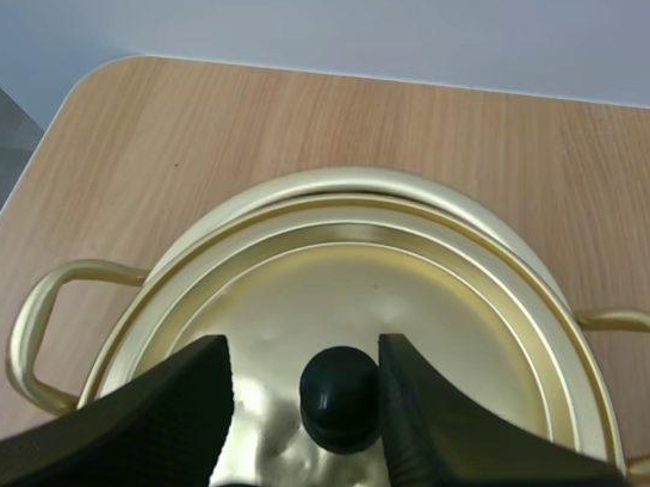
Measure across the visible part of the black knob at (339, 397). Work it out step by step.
Real size ≈ 3.0 cm
Opposite edges: (339, 346), (339, 454)
Apparent size = 454 - 346 = 108 px
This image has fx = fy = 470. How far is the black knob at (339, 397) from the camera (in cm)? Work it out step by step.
Distance = focal length × real size / apparent size = 470 × 3.0 / 108 = 13.1 cm
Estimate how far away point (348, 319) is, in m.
0.153
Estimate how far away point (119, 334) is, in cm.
15.4
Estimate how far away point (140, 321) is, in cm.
15.5
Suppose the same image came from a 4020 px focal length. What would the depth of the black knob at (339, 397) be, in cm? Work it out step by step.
Distance = focal length × real size / apparent size = 4020 × 3.0 / 108 = 111.7 cm
